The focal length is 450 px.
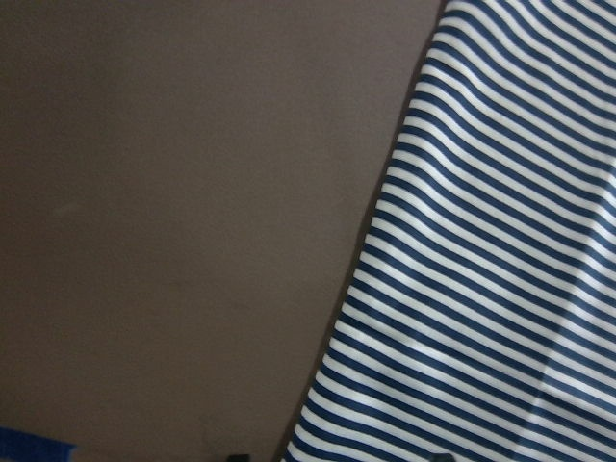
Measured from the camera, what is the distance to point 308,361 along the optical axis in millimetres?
167

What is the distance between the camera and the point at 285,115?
16.5 cm

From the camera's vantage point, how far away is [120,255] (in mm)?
156

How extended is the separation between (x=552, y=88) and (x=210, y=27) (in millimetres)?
141

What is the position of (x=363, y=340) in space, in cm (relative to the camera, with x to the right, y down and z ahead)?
(2.1, 4.1, 17.3)

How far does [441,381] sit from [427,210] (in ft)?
0.227

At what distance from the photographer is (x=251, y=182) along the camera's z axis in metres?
0.163

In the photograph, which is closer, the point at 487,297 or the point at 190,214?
the point at 190,214

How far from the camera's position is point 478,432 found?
7.23 inches

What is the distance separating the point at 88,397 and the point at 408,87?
0.534ft

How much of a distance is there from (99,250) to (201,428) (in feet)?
0.238

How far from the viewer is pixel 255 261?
16.4 centimetres

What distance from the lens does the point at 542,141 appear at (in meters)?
0.186

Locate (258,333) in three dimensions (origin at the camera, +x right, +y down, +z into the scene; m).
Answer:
(-0.018, 0.036, 0.163)

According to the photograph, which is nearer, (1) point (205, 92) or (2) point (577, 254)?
(1) point (205, 92)

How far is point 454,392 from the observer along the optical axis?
0.181 m

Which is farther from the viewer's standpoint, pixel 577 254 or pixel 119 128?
pixel 577 254

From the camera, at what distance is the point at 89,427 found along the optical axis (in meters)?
0.154

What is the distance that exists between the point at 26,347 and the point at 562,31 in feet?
0.786

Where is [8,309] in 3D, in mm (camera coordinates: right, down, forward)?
(-101, 26, 150)

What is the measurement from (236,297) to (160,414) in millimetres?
48
